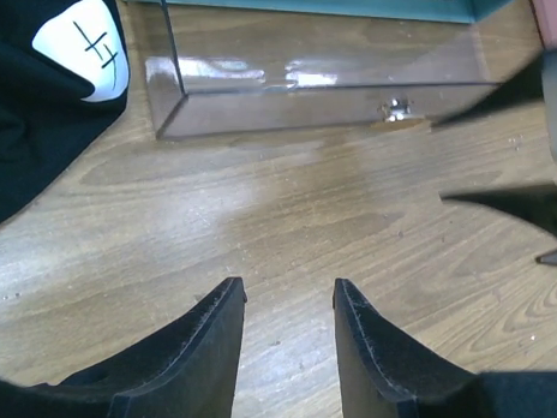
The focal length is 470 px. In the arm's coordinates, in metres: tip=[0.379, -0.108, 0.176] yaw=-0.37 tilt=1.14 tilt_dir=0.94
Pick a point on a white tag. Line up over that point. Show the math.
White tag: at (81, 37)
Where the gripper would land: (172, 305)
Gap right in the image ≈ -0.065 m
Gap up in the image ≈ 0.123 m
Image right, in the arm's axes = (cos(yaw), sin(yaw)) = (cos(-0.37), sin(-0.37)) = (0.932, -0.362)
Image up, in the arm's axes = (-sin(yaw), cos(yaw)) = (0.362, 0.932)
Move = gap right × image right + gap up × image up = -0.065 × (0.932, -0.362) + 0.123 × (0.362, 0.932) = (-0.016, 0.138) m
Goal = tip + move = (0.379, -0.108) + (-0.016, 0.138) = (0.363, 0.030) m
Length of the move = √((-0.016)² + 0.138²) = 0.139 m
Lined up to begin with (within 0.02 m)? 0.139 ≥ 0.02, so no
